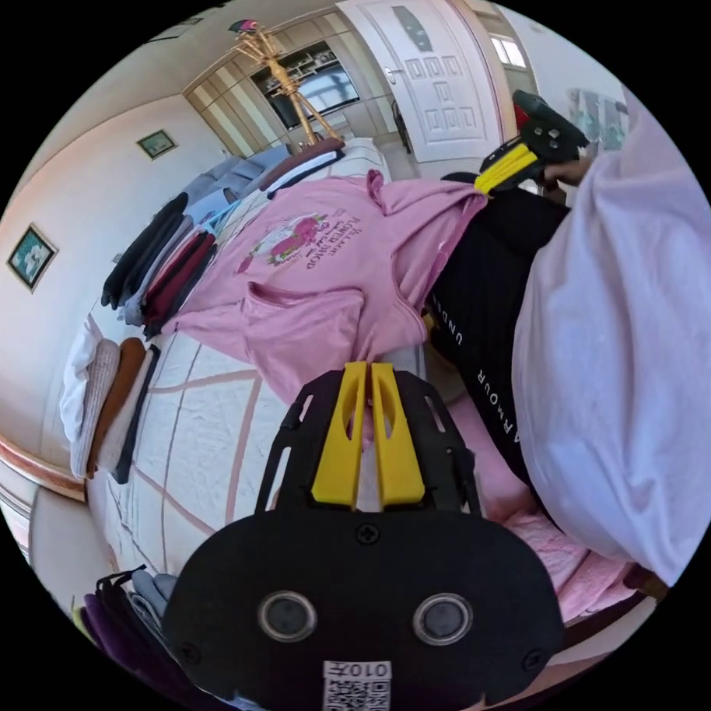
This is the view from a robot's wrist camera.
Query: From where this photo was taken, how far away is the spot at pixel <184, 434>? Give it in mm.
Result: Estimated at 238 mm.
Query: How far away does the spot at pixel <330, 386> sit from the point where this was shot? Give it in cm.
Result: About 10.4 cm from the camera.
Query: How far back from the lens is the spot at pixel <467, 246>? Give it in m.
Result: Roughly 0.244 m.
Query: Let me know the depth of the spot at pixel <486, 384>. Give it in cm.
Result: The depth is 20.0 cm.
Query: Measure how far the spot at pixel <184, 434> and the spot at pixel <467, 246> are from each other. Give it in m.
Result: Around 0.461 m, point to point.
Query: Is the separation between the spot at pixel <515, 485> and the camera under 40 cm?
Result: Yep.
